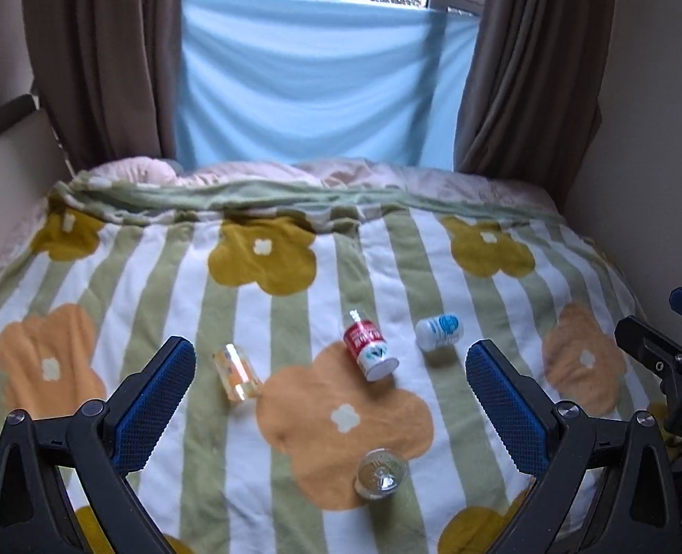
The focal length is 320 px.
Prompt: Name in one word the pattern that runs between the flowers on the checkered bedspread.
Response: Stripes

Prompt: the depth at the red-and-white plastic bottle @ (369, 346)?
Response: 516 mm

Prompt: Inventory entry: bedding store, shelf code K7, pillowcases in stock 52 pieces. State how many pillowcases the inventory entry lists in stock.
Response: The entry lists 52 pieces in stock.

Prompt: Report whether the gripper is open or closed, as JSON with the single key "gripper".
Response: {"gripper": "open"}

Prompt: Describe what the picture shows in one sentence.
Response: A two-fingered gripper reaches over a bed with a flowered cover, on which a few small containers are lying, with a curtained window behind.

